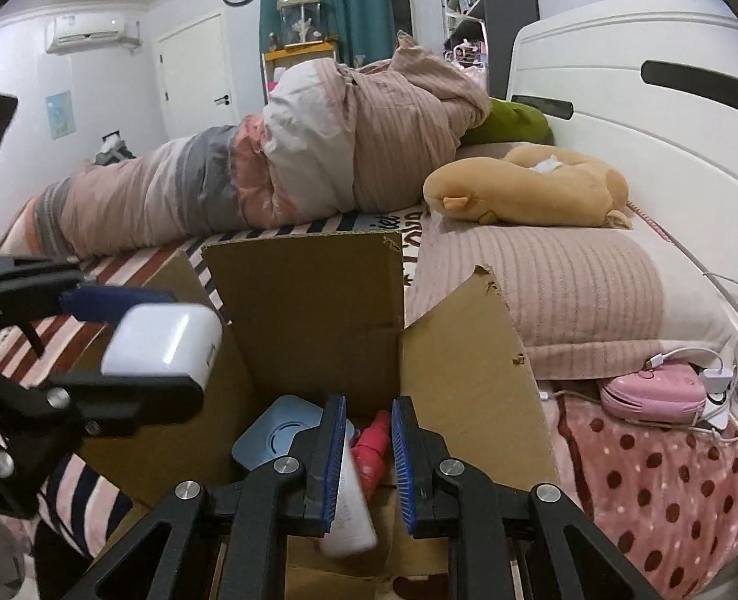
Looking at the surface at (411, 434) and the surface at (580, 378), the one further back is the surface at (580, 378).
Relative to the camera, the surface at (591, 184) sits at a depth of 374 mm.
The actual distance between the surface at (194, 82) and the surface at (580, 378) is close to 3739 mm.
Measured from the camera, the surface at (408, 240) is 565 mm away.
The surface at (260, 60) is more remote from the camera than the surface at (470, 425) by 2185 mm.
The depth at the surface at (194, 82) is 2384 mm.
A straight line from the surface at (411, 434) to the surface at (408, 240) would be 498 mm long.
